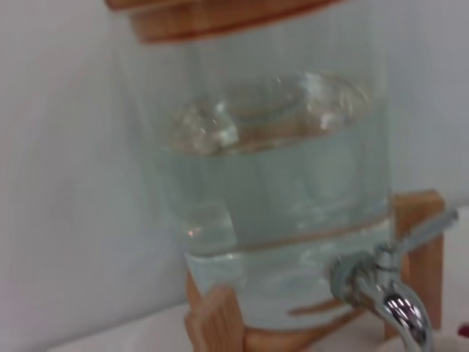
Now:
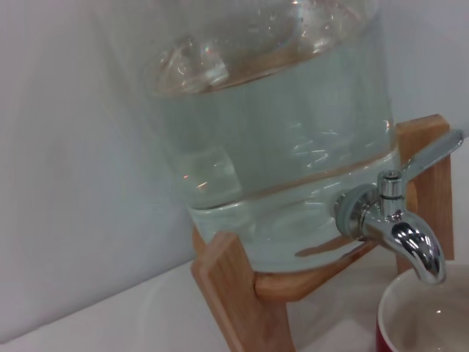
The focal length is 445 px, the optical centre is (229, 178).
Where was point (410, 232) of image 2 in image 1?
[400, 302]
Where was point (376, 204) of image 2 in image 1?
[370, 272]
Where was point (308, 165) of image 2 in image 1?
[306, 226]
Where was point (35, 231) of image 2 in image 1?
[30, 260]
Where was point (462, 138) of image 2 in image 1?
[456, 217]
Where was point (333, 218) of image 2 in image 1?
[327, 281]
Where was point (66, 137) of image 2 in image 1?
[72, 171]
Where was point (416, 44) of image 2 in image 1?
[417, 113]
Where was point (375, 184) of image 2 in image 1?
[371, 252]
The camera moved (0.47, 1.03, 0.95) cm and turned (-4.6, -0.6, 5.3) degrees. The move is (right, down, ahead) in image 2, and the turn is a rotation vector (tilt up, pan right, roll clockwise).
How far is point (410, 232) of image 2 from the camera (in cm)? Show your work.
Same point in image 1: (400, 302)
Lens distortion: small
Without the rotation = (400, 302) rotated by (4.6, 0.6, -5.3) degrees = (411, 249)
Parallax in y = 249 - 232 = 17 px
Pixels from centre = 249 - 178 = 71 px
Depth = (focal length * move down - pixels from centre * move ahead) / parallax = (445 * 1.03 - 71 * 0.95) / 17 = (458.35 - 67.45) / 17 = 390.9 / 17 = 23.0 cm
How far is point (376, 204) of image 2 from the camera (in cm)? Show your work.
Same point in image 1: (370, 272)
Lens distortion: small
Without the rotation = (370, 272) rotated by (4.6, 0.6, -5.3) degrees = (380, 222)
Parallax in y = 222 - 204 = 18 px
Pixels from centre = 222 - 178 = 44 px
Depth = (focal length * move down - pixels from centre * move ahead) / parallax = (445 * 1.03 - 44 * 0.95) / 18 = (458.35 - 41.8) / 18 = 416.55 / 18 = 23.1 cm
